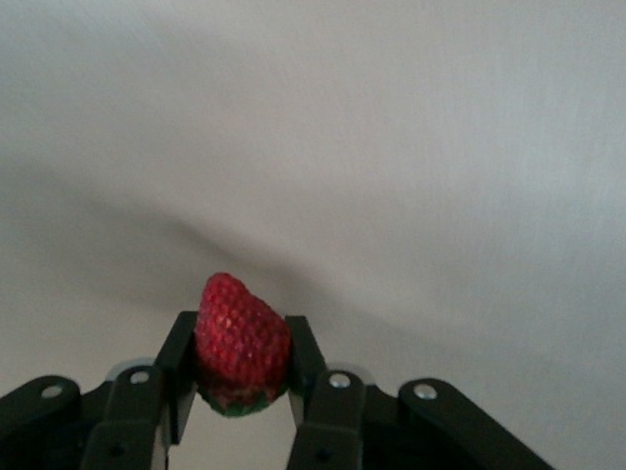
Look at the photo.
Prompt: Check whether the width of the red strawberry is under 15 mm. Return a boolean.
Response: false

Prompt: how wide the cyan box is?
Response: No cyan box in view, so I can't say.

